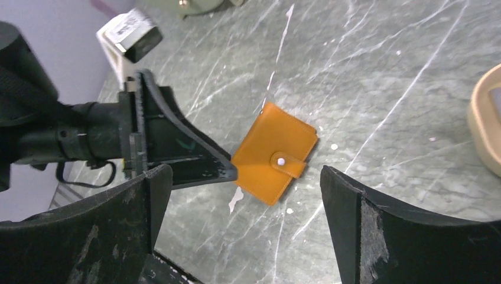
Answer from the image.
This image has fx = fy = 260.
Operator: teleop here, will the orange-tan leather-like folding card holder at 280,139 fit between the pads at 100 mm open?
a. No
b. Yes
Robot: b
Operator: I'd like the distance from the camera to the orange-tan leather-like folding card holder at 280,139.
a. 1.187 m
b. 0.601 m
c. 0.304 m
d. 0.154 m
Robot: c
